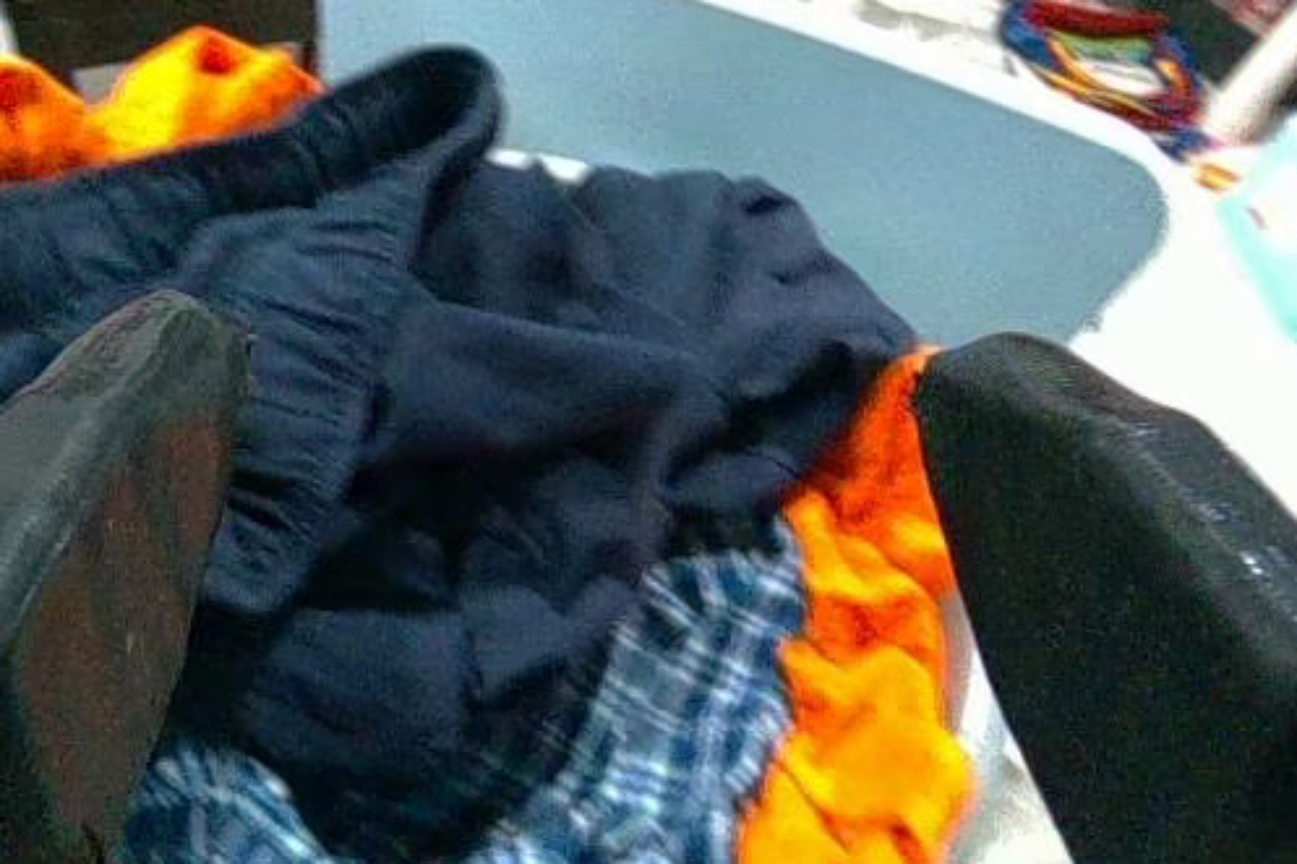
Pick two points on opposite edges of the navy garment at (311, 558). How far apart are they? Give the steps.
Physical size ≈ 19.0 cm
Opposite edges: (190, 152), (381, 792)
Apparent size = √((381 − 190)² + (792 − 152)²) = 668 px
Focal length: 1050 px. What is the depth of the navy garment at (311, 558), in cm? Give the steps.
Depth = focal length × physical size / apparent size = 1050 × 19.0 / 668 = 29.9 cm
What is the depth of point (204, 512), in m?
0.092
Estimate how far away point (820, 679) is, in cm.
31.3
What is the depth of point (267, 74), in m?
0.358
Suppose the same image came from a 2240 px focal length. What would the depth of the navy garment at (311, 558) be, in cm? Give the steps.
Depth = focal length × physical size / apparent size = 2240 × 19.0 / 668 = 63.7 cm
